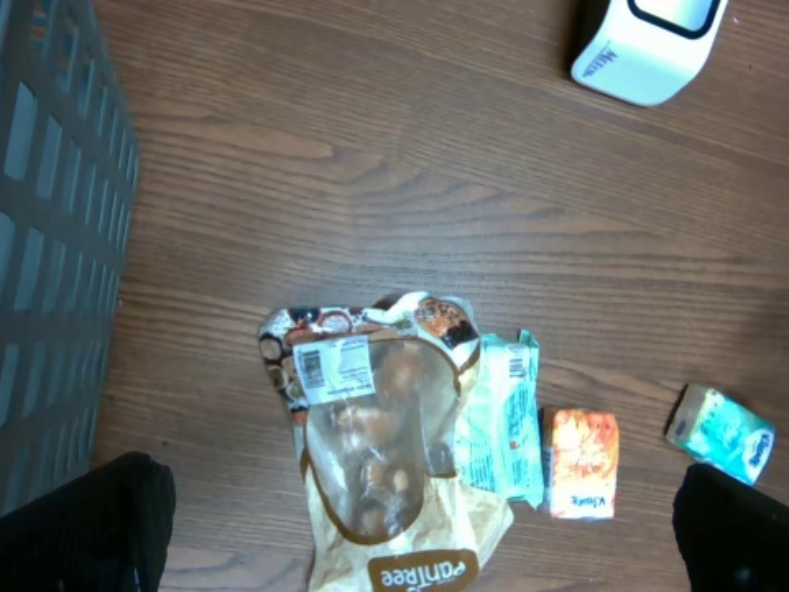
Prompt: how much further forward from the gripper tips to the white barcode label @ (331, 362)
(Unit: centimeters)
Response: 21.5

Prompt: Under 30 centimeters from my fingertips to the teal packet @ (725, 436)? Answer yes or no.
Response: No

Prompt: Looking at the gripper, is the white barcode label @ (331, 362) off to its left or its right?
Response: left

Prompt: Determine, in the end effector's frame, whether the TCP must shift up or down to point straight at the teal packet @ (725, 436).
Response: down

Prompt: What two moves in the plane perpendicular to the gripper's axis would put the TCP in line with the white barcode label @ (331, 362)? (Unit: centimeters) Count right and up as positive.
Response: -5.6, -11.3

